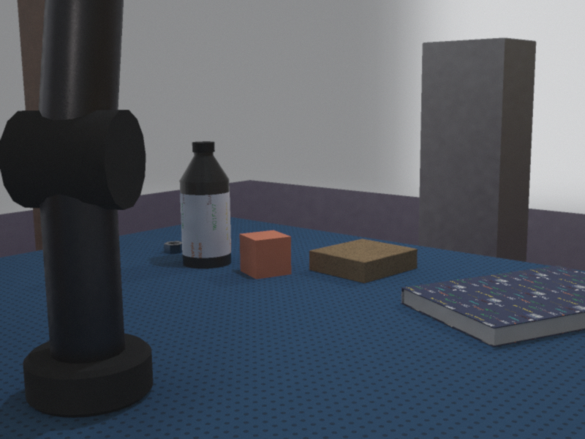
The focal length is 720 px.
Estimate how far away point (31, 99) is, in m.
2.405
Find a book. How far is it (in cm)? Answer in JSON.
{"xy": [505, 304], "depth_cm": 72.6}
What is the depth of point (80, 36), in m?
0.516
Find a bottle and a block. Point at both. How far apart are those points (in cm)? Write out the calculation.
Bottle: pixel (205, 211), depth ~ 95.2 cm
Block: pixel (265, 254), depth ~ 91.0 cm
Offset in the image plane ~ 9.8 cm
Depth offset = 95.2 - 91.0 = 4.2 cm
Distance = sqrt(offset in the image plane**2 + depth offset**2) = sqrt(9.8**2 + 4.2**2) = 10.7 cm
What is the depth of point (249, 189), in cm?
660.9
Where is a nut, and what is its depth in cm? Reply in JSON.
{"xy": [172, 247], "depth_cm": 105.5}
